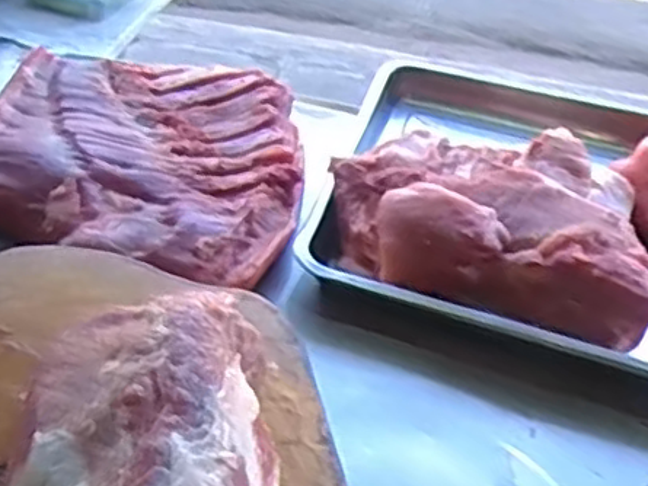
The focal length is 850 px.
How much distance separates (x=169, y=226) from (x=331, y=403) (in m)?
0.218

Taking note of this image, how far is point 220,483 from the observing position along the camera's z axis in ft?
1.350

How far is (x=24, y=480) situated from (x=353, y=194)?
1.449 ft

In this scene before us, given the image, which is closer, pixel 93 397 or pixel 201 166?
pixel 93 397

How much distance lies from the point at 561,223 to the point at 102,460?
46.9 cm

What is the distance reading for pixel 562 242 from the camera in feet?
2.413

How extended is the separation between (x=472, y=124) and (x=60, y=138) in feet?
1.595

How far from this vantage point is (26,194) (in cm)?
74.2

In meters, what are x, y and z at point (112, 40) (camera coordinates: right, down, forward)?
(-0.282, -0.273, 1.107)

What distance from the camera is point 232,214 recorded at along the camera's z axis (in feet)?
2.523

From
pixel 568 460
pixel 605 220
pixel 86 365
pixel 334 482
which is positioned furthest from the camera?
pixel 605 220

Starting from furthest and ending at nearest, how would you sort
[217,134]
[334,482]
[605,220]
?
[217,134] → [605,220] → [334,482]

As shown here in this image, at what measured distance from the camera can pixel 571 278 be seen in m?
0.722

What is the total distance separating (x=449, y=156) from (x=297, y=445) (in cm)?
41.5

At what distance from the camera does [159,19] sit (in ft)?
8.454

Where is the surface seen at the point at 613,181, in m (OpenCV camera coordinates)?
(0.267, -0.058, 0.839)

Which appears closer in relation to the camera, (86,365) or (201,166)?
(86,365)

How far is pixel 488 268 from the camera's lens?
73.0 centimetres

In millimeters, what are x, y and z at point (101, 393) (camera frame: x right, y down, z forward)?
(-119, 81, 444)

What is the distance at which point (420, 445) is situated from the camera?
660 mm

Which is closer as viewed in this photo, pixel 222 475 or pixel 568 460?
pixel 222 475

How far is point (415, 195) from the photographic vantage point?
2.455 ft

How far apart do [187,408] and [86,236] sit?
0.342 meters
